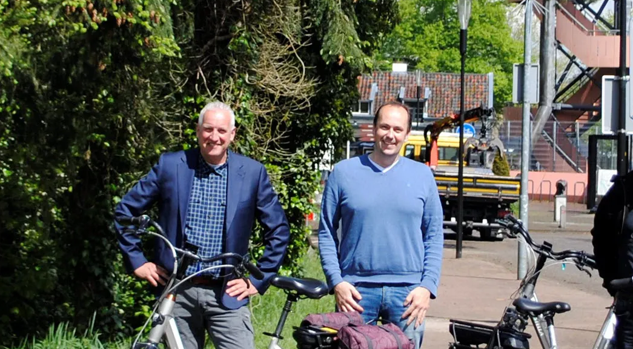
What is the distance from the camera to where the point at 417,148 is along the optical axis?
3441cm

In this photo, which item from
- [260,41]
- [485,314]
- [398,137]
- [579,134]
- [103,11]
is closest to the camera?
[398,137]

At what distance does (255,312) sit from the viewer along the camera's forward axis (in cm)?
1219

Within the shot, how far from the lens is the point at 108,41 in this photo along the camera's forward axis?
29.7ft

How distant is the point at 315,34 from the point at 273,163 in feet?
4.87

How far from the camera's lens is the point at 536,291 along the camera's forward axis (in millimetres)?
17687

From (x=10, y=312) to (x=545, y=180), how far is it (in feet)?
155

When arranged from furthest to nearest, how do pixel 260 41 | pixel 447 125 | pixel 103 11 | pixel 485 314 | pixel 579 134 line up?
pixel 579 134
pixel 447 125
pixel 485 314
pixel 260 41
pixel 103 11

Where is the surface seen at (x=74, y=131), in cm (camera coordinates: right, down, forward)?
(-184, -33, 976)

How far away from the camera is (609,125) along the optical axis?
38.9 feet

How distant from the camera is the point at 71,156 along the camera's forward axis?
990 centimetres

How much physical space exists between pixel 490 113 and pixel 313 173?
2188 centimetres

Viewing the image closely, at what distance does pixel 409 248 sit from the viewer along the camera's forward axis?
248 inches

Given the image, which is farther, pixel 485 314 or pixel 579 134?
pixel 579 134

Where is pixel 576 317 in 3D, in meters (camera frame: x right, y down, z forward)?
(3.10, 1.70, 14.70)

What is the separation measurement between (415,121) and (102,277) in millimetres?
28576

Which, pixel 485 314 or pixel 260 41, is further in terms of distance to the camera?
pixel 485 314

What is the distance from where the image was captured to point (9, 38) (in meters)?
8.60

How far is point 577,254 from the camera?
253 inches

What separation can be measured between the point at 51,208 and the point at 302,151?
146 inches

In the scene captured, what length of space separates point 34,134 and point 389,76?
221 ft

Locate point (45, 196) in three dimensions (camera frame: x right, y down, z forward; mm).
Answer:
(-2092, 171, 9903)

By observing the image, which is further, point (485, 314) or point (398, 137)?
point (485, 314)
